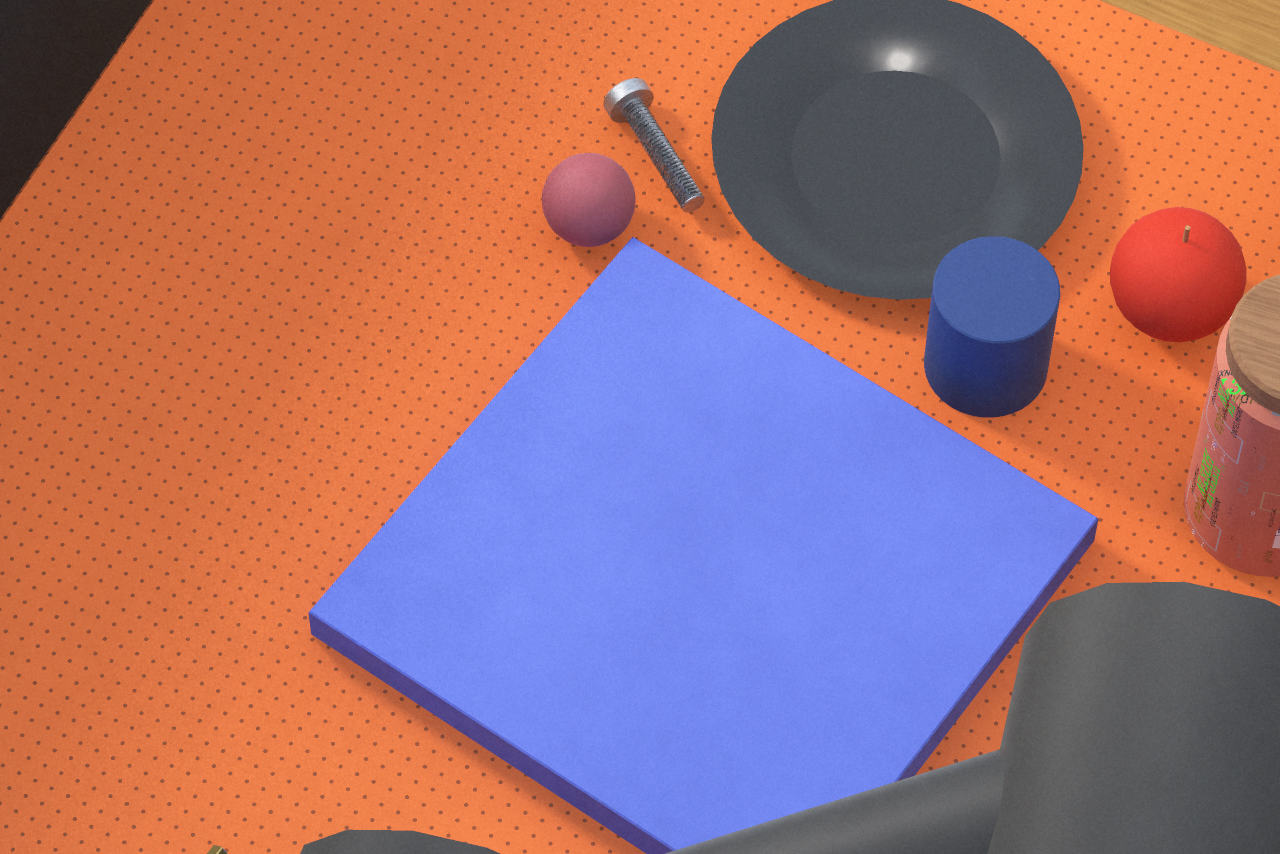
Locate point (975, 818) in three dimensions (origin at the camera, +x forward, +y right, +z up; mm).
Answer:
(1282, 99, -115)

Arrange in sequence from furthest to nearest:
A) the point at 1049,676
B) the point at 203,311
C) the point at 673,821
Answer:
1. the point at 203,311
2. the point at 673,821
3. the point at 1049,676

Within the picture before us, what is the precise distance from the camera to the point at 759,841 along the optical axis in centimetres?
132.6

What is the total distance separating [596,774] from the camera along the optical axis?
6.019ft

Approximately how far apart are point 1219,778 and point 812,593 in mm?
641

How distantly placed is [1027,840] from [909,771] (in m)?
0.589

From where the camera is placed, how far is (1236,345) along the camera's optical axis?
1.797 meters

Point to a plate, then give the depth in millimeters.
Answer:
(893, 141), 2023 millimeters

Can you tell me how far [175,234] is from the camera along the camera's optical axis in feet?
6.557

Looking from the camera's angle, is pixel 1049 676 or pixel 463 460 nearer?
pixel 1049 676

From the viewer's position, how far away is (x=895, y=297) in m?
1.966

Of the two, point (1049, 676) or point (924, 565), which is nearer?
point (1049, 676)

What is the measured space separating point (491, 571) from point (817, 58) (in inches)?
12.52

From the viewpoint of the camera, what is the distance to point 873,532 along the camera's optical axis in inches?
74.63

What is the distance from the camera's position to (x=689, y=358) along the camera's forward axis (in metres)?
1.941

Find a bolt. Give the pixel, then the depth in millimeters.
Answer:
(652,138), 2009 millimeters

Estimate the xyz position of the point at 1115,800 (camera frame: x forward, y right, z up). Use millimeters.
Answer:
(1246, 136, -107)

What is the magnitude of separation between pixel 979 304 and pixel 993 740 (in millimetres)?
192

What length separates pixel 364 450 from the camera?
76.39 inches
